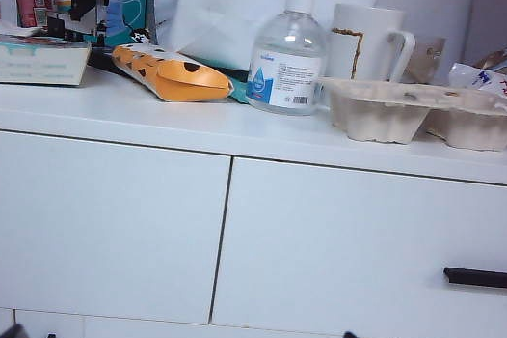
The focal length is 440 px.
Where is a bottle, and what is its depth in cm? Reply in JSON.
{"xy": [289, 53], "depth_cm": 46.7}
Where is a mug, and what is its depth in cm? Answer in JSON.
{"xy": [364, 34], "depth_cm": 51.3}
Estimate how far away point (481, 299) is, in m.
0.46
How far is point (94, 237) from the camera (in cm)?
42.4
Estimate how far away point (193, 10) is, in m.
0.58
